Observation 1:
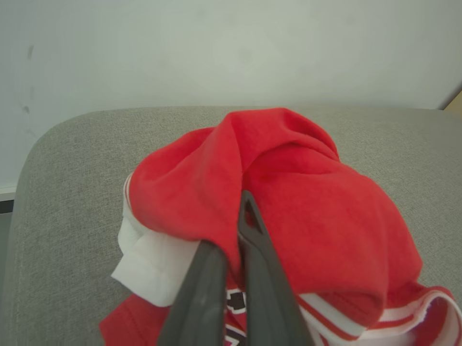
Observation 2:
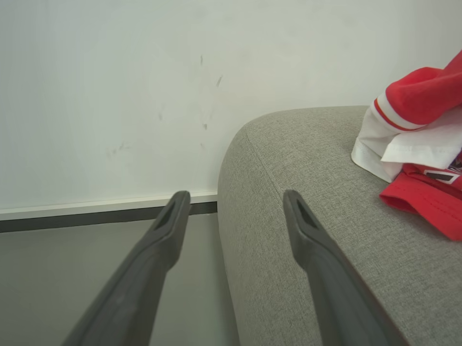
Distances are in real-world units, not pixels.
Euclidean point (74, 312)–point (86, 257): 13 centimetres
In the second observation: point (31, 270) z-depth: 48 centimetres
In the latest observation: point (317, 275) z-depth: 7 centimetres
